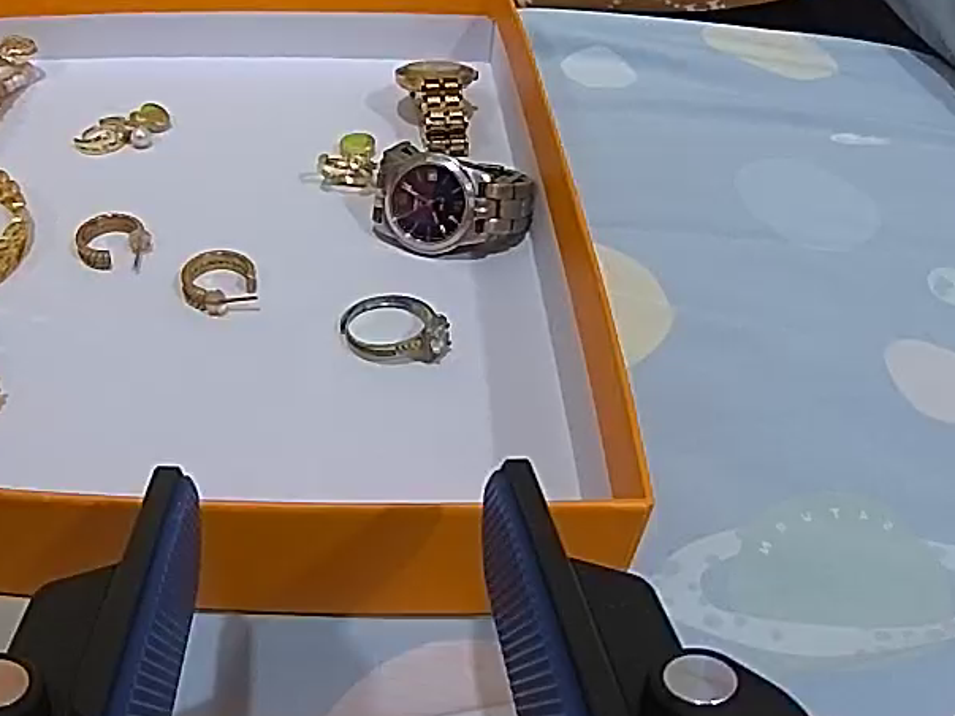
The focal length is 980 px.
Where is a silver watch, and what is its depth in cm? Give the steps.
Location: (433, 201)
Edges: (441, 255), (463, 159)
Apparent span = √((463 − 441)² + (255 − 159)²) = 98 px
Physical span ≈ 2.3 cm
Distance from the camera = focal length × physical span / apparent span = 980 × 2.3 / 98 = 23.0 cm
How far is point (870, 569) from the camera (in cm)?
16.1
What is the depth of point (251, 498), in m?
0.183
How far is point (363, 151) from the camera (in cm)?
27.0
